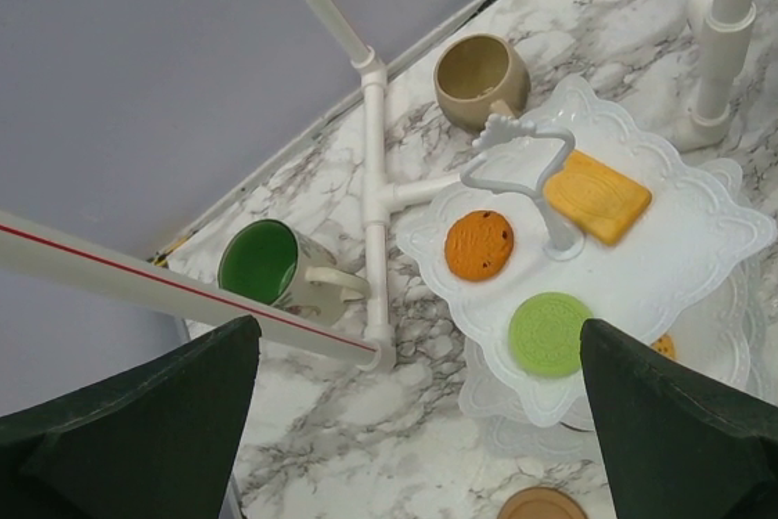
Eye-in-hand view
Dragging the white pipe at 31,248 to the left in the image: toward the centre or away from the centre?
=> away from the centre
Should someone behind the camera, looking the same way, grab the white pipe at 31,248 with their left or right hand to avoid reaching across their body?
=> left
